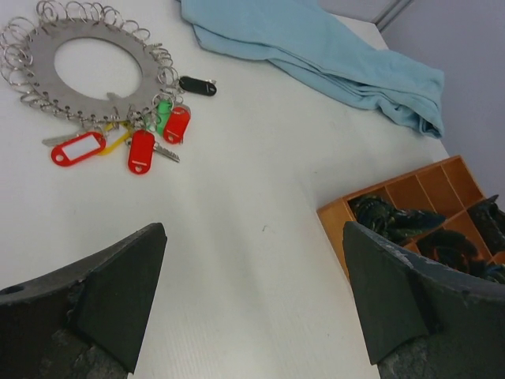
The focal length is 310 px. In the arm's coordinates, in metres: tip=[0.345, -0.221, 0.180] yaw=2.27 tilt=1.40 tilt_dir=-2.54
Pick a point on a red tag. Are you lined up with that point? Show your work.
Red tag: pixel (143, 140)
Going straight down, the gripper lands at: (170, 288)
Error right in the picture ≈ -0.048 m
Error up in the picture ≈ 0.141 m
Picture right, in the arm's axes = (cos(yaw), sin(yaw)) = (cos(2.27), sin(2.27)) = (-0.644, 0.765)
Picture up, in the arm's axes = (-sin(yaw), cos(yaw)) = (-0.765, -0.644)
Move = error right · picture right + error up · picture up = -0.048 · (-0.644, 0.765) + 0.141 · (-0.765, -0.644) = (-0.077, -0.128) m
Goal = tip + move = (0.345, -0.221) + (-0.077, -0.128) = (0.268, -0.349) m
Length of the move = √((-0.077)² + (-0.128)²) = 0.149 m
Lined up (within 0.02 m)? 0.149 ≥ 0.02, so no
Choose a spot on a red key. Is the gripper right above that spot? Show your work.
Red key: pixel (179, 118)
Going straight down, the gripper lands at: (170, 288)
Error right in the picture ≈ -0.015 m (measured parallel to the ground, though from here the point appears right of the landing spot)
Error up in the picture ≈ 0.183 m
Picture right, in the arm's axes = (cos(yaw), sin(yaw)) = (cos(2.27), sin(2.27)) = (-0.644, 0.765)
Picture up, in the arm's axes = (-sin(yaw), cos(yaw)) = (-0.765, -0.644)
Move = error right · picture right + error up · picture up = -0.015 · (-0.644, 0.765) + 0.183 · (-0.765, -0.644) = (-0.130, -0.129) m
Goal = tip + move = (0.345, -0.221) + (-0.130, -0.129) = (0.215, -0.350) m
Length of the move = √((-0.130)² + (-0.129)²) = 0.183 m
Lined up (within 0.02 m)? 0.183 ≥ 0.02, so no
